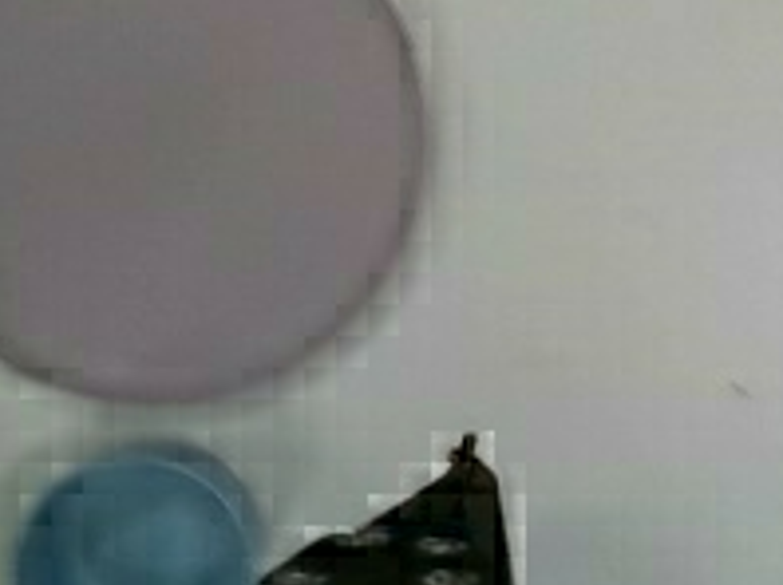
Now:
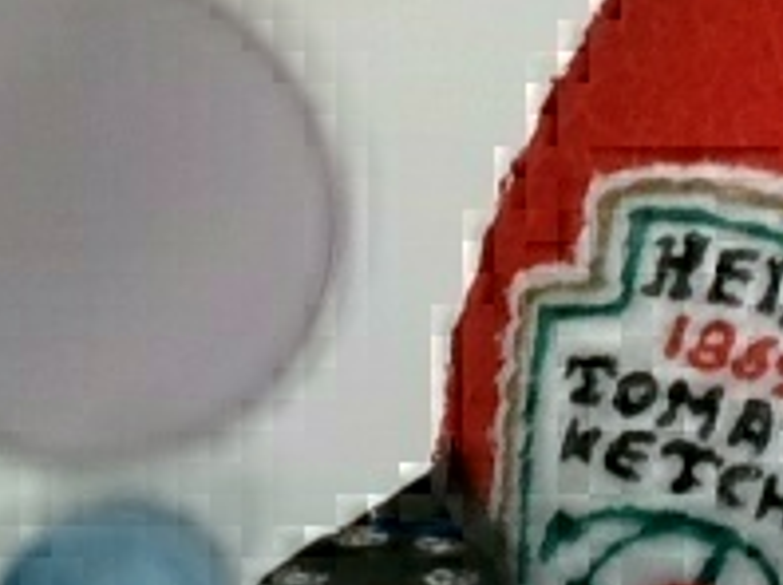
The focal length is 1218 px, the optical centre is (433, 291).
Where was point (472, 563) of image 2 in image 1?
on the gripper
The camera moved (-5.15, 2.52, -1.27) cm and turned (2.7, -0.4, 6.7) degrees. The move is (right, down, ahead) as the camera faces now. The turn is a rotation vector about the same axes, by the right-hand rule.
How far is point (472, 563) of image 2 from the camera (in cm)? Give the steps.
Match in image 1: it moves with the camera, so can't triangulate
Depth by eye ≈ 12.7 cm
